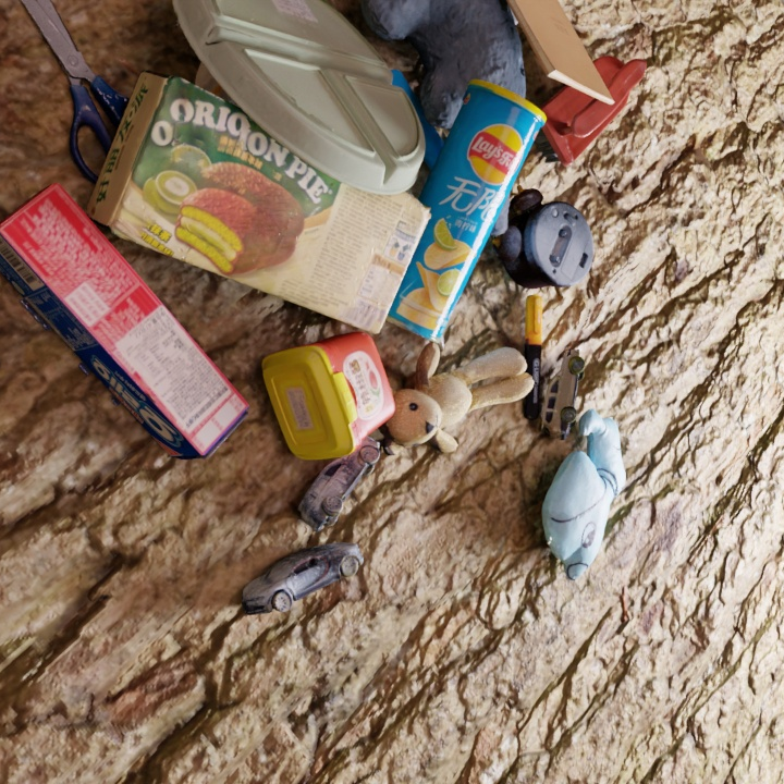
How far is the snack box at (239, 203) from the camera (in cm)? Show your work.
Opposite edges: (112, 140), (408, 266)
Real span parallel to the image plane: about 24.1 cm
Span in the image = sqrt((408 - 112)^2 + (266 - 140)^2) = 322 px
Focal length: about 1000 px
Depth = focal length * real span / span in the image = 1000 * 24.1 / 322 = 74.8 cm
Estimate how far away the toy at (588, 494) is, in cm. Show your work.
Opposite edges: (612, 417), (558, 559)
Real span parallel to the image plane: about 15.1 cm
Span in the image = sqrt((612 - 558)^2 + (559 - 417)^2) = 152 px
Depth = focal length * real span / span in the image = 1000 * 15.1 / 152 = 99.3 cm
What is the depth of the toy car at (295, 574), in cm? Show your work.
Opposite edges: (242, 608), (357, 545)
Real span parallel to the image plane: about 10.4 cm
Span in the image = sqrt((357 - 242)^2 + (608 - 545)^2) = 131 px
Depth = focal length * real span / span in the image = 1000 * 10.4 / 131 = 79.4 cm
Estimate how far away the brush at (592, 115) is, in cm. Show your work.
Opposite edges: (644, 60), (555, 152)
Real span parallel to the image plane: about 13.0 cm
Span in the image = sqrt((644 - 555)^2 + (152 - 60)^2) = 128 px
Depth = focal length * real span / span in the image = 1000 * 13.0 / 128 = 101.6 cm
